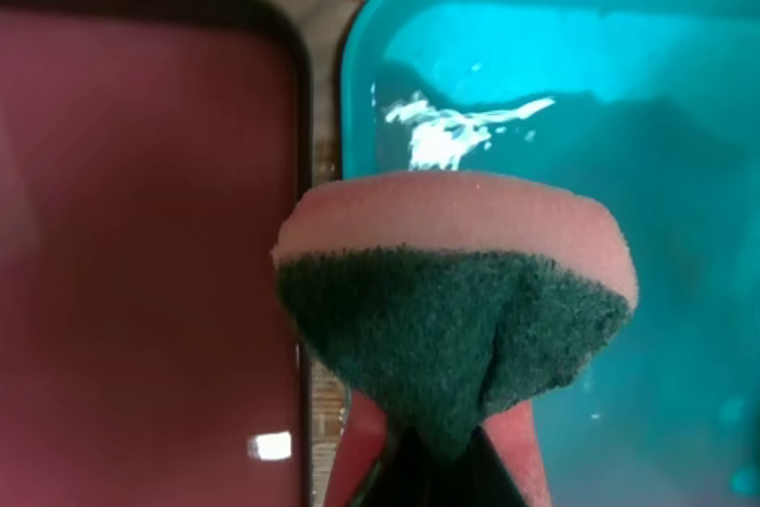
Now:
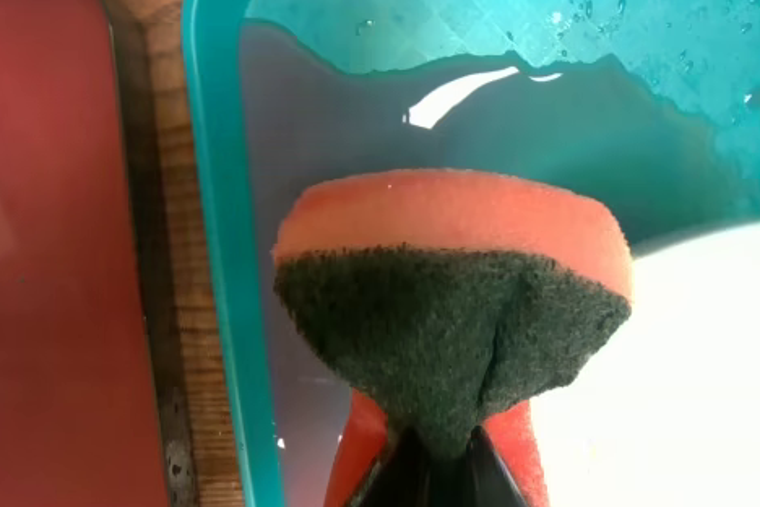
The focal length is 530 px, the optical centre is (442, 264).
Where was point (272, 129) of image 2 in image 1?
[396, 147]
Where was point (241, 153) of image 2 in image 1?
[371, 166]
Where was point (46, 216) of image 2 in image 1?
[208, 213]
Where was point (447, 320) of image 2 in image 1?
moved
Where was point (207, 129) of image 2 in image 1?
[352, 146]
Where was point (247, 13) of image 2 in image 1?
[386, 55]
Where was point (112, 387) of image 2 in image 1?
[245, 358]
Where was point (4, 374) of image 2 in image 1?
[157, 344]
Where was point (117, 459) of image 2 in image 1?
[242, 420]
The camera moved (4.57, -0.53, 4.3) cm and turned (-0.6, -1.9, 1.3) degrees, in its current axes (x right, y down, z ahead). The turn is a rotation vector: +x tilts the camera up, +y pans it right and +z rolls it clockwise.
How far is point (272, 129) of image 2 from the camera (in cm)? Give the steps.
Same point in image 1: (396, 147)
Lens distortion: small
Without the rotation = (396, 147) rotated by (0.6, 1.9, -1.3) degrees = (411, 142)
Disparity in x = 411 - 272 = 139 px
Pixels from centre = 411 - 442 = -31 px
Depth = (focal length * move right - pixels from centre * move ahead) / disparity = (530 * 4.57 - (-31) * 4.3) / 139 = (2422.1 - (-133.3)) / 139 = 2555.4 / 139 = 18.4 cm
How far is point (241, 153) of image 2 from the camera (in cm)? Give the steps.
Same point in image 1: (371, 166)
Lens distortion: small
Without the rotation = (371, 166) rotated by (0.6, 1.9, -1.3) degrees = (386, 162)
Disparity in x = 386 - 241 = 145 px
Pixels from centre = 386 - 442 = -56 px
Depth = (focal length * move right - pixels from centre * move ahead) / disparity = (530 * 4.57 - (-56) * 4.3) / 145 = (2422.1 - (-240.8)) / 145 = 2662.9 / 145 = 18.4 cm
